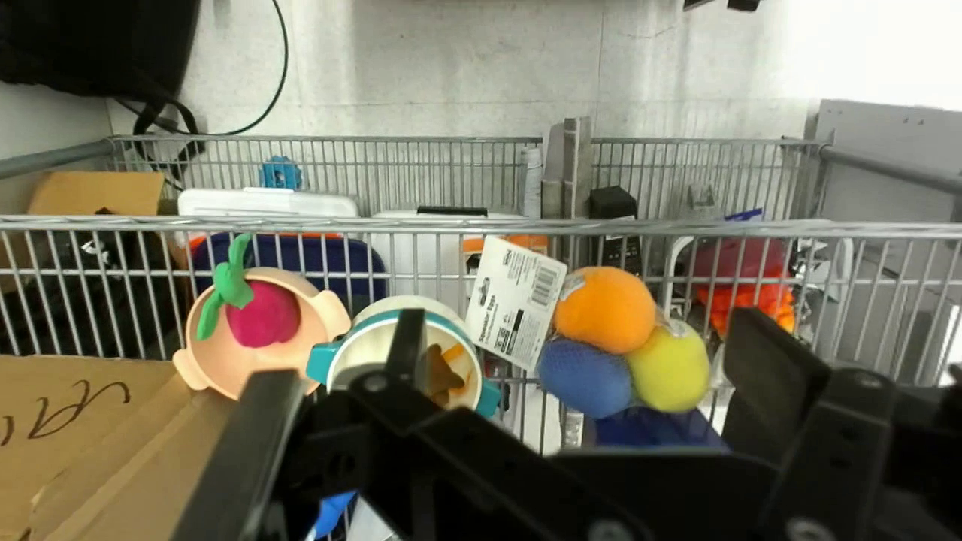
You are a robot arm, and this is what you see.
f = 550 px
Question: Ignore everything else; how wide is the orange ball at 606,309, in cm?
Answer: 8.1 centimeters

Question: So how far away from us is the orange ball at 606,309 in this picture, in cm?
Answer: Roughly 43.2 centimeters from the viewpoint.

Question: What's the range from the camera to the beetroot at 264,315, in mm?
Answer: About 435 millimeters.

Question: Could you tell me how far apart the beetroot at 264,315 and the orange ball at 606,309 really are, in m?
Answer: ~0.269 meters

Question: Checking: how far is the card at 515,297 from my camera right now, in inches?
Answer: About 18.4 inches.

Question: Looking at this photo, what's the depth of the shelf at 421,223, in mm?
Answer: I'd say 490 millimeters.

